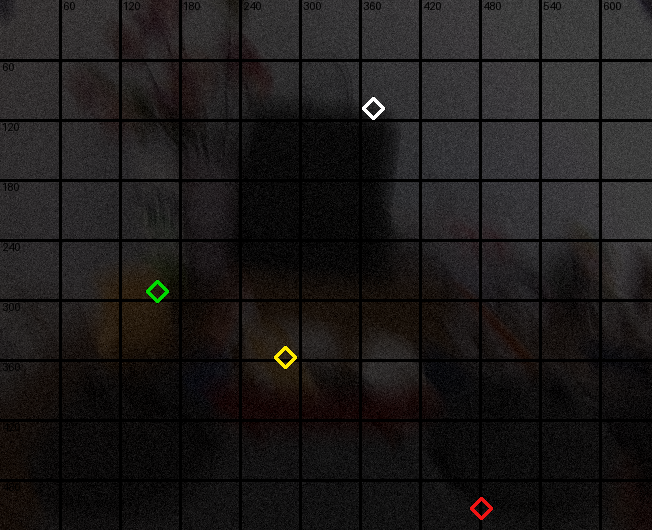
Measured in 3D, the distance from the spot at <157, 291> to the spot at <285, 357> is 17.7 cm.
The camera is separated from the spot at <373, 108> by 54.4 cm.
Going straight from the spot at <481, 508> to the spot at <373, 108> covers 63.3 cm.
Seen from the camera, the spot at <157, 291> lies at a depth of 32.3 cm.
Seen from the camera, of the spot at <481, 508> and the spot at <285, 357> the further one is the spot at <285, 357>.
